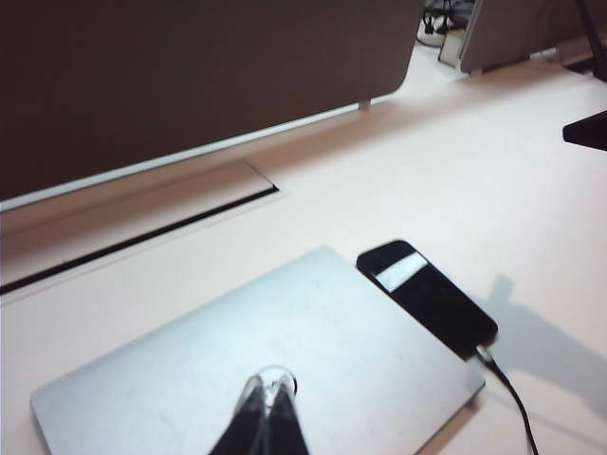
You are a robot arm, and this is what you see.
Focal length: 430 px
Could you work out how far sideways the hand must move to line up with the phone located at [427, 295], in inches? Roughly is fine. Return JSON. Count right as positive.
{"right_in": 5}
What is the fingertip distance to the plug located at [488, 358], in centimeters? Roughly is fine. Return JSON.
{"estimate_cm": 40}
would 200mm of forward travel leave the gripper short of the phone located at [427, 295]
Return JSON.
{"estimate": true}
